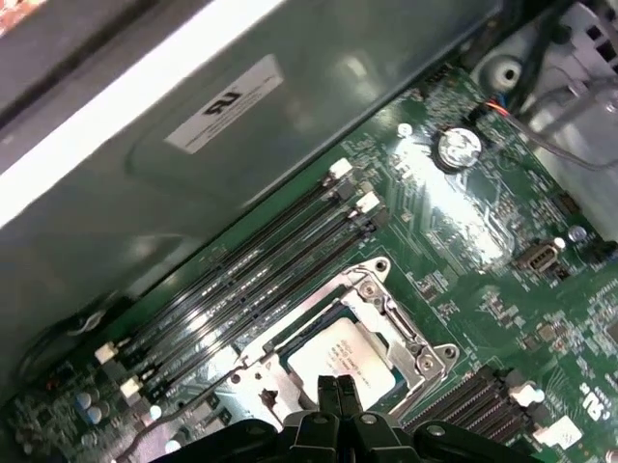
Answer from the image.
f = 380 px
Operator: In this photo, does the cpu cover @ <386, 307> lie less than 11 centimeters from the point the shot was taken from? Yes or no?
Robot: No.
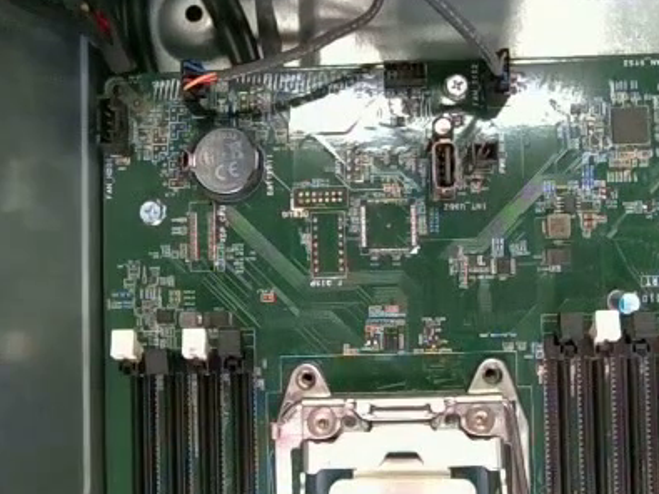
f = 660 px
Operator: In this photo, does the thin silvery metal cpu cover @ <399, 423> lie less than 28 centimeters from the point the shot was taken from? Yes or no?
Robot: Yes.
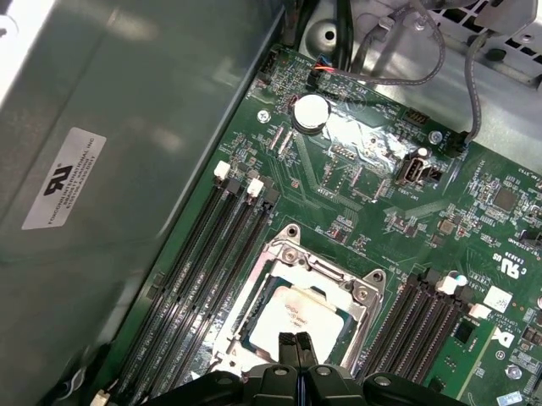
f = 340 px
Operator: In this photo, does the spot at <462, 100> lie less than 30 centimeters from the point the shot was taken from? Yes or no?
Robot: Yes.
